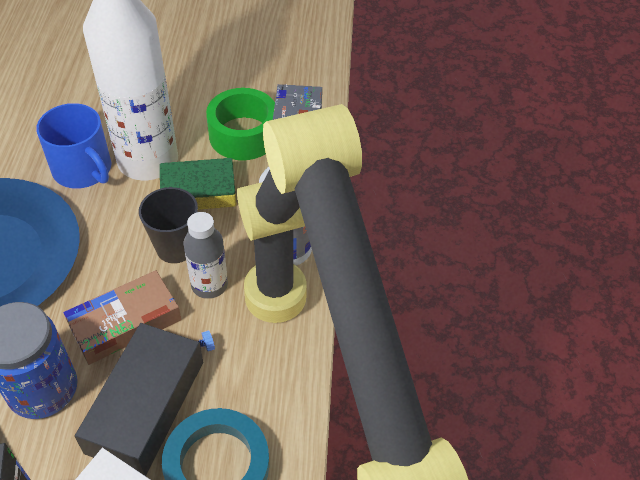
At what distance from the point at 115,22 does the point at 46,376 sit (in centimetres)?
41.1

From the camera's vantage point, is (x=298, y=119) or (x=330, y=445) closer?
(x=298, y=119)

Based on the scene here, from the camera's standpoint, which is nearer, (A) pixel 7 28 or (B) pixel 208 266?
(B) pixel 208 266

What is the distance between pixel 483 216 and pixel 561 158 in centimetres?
31.7

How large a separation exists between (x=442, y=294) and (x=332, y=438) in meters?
0.447

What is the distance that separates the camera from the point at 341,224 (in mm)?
599

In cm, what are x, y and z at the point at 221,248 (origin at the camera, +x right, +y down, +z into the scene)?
(-11.7, 1.0, 94.8)

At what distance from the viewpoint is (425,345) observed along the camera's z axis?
1.785 metres

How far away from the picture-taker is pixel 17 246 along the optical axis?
1.042 meters

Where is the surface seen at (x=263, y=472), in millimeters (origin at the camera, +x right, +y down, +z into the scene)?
(-60, 246, 844)

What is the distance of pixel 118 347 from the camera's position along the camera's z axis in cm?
95.0

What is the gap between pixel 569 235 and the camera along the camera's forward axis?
1990 mm

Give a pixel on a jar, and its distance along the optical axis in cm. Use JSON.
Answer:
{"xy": [33, 362], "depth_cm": 81.8}

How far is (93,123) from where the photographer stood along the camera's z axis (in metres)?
1.115

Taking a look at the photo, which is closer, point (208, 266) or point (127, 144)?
point (208, 266)

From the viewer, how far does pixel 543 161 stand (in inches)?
84.43

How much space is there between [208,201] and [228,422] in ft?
1.079

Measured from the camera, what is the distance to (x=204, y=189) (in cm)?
107.4
